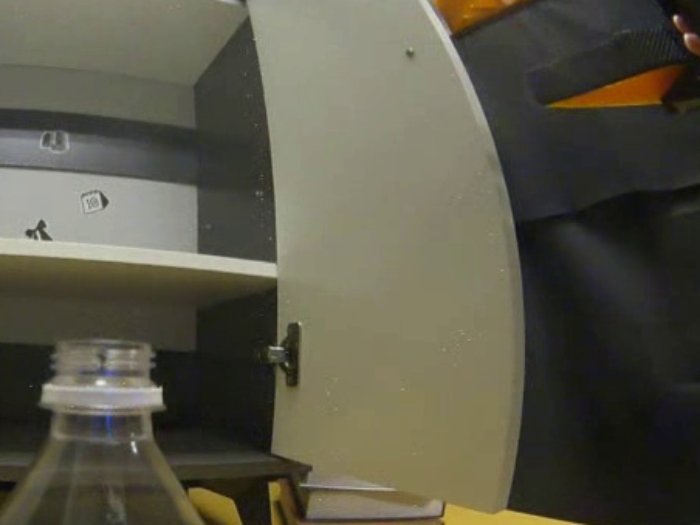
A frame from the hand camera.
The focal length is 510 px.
Operator: distance the surface at (76, 53) and the surface at (53, 41)
Robot: 4.6 centimetres
Operator: How long would a straight line from the grey cabinet at (42, 264) to the surface at (155, 20) be?
Robot: 45.8 centimetres
Operator: how far away is the grey cabinet at (42, 264) from the camera in this shot
Robot: 35.0 centimetres
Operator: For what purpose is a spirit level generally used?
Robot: A spirit level is used to check whether a surface is horizontal or vertical.
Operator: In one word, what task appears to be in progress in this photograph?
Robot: Storing
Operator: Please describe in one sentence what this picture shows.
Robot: The picture shows the neck of a clear, uncapped plastic bottle in front of a cabinet with shelves and an open, pale grey door, with a black and orange item on the right.
